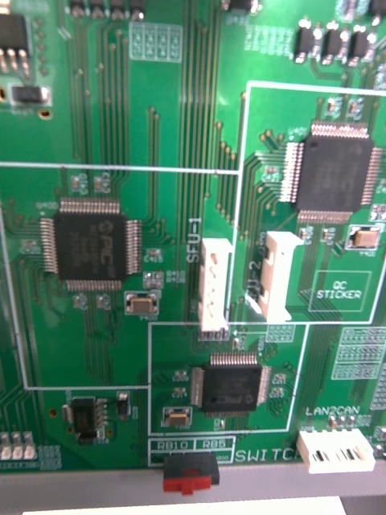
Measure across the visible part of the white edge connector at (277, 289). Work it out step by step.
Actual span ~ 1.3 cm
Edges: (273, 323), (286, 232)
Apparent span = sqrt((286 - 273)**2 + (323 - 232)**2) = 92 px
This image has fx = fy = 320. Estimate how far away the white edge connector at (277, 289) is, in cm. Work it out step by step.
Depth = focal length * actual span / apparent span = 320 * 1.3 / 92 = 4.5 cm
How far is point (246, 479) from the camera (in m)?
0.06
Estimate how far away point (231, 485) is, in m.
0.06
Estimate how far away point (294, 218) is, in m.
0.05
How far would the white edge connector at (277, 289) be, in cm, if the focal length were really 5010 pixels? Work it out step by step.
Depth = focal length * actual span / apparent span = 5010 * 1.3 / 92 = 70.8 cm
